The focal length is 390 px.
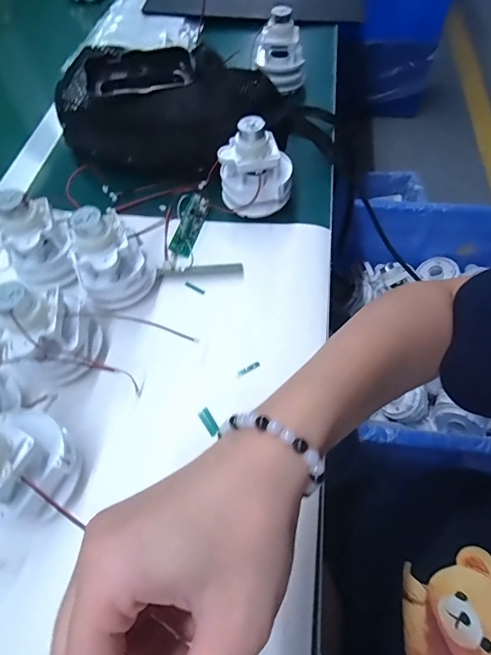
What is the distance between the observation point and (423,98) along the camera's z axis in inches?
67.11

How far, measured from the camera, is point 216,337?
338mm

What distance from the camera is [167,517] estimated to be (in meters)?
0.12

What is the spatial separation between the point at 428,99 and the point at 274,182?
5.812 ft

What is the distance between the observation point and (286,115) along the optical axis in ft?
1.35

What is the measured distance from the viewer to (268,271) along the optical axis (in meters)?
0.37

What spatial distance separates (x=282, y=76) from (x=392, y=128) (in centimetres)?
153.0

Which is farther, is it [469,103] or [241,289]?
[469,103]

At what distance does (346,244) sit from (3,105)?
3.455 feet

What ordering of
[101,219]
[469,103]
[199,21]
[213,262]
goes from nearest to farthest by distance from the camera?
[101,219]
[213,262]
[199,21]
[469,103]

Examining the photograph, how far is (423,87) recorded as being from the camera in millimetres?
1652

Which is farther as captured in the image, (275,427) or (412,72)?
(412,72)

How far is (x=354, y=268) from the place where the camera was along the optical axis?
28.84 inches

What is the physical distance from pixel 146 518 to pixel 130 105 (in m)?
0.40

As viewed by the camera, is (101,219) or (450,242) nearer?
(101,219)

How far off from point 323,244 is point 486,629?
0.32 m

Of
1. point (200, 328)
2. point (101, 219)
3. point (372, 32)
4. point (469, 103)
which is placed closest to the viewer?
point (101, 219)

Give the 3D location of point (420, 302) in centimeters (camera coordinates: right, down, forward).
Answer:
(11.1, -1.6, 25.0)

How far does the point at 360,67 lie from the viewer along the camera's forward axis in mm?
1545

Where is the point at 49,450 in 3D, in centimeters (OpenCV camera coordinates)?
(-12.8, 8.0, 25.8)

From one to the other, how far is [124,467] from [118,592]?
17.5 centimetres

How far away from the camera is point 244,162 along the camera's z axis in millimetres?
363

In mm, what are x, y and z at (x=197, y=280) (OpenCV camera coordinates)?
(-45, -44, 372)
